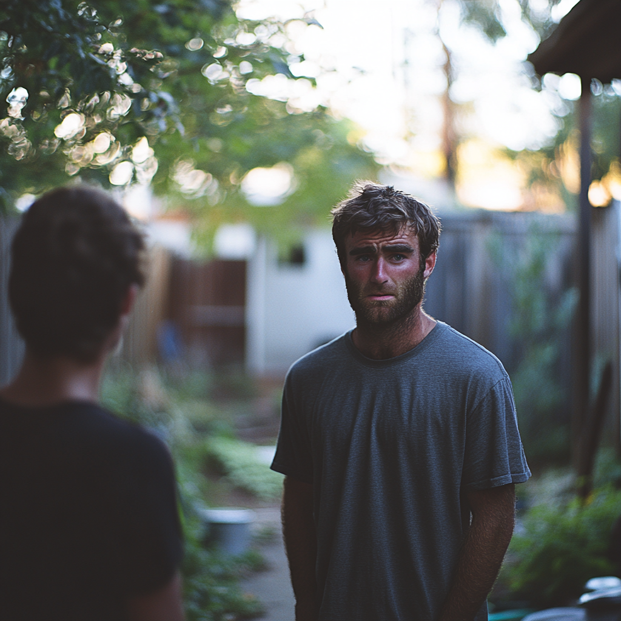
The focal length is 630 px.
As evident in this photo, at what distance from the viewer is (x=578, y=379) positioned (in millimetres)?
5066

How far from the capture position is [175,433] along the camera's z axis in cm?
766

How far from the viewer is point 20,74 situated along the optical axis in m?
2.54

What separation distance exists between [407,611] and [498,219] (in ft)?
23.0

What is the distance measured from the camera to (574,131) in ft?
46.7

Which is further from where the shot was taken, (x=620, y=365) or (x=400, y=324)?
(x=620, y=365)

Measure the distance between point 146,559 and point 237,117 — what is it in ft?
10.2

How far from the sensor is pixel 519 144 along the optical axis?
16875 millimetres

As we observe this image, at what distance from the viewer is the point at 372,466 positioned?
6.08 ft

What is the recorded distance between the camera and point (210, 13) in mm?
3143

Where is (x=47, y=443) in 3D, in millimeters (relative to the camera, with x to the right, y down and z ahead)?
(-479, 243, 1142)

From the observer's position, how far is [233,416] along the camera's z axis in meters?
10.1

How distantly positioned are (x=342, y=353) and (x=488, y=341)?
6.26m

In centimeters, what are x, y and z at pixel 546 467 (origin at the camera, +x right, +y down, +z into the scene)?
(266, 177, 705)

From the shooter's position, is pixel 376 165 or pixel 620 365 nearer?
pixel 620 365

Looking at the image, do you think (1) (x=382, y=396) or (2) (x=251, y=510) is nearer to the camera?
(1) (x=382, y=396)

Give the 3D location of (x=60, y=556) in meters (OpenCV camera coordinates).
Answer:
(-0.45, 0.45, 1.14)

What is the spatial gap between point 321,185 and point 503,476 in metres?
7.41

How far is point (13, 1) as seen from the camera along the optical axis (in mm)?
2299

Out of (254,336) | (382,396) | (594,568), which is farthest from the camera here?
(254,336)

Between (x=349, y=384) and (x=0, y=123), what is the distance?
2.35m

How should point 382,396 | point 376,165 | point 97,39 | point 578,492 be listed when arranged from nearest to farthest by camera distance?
point 382,396 → point 97,39 → point 578,492 → point 376,165

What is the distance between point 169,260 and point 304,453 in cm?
1197
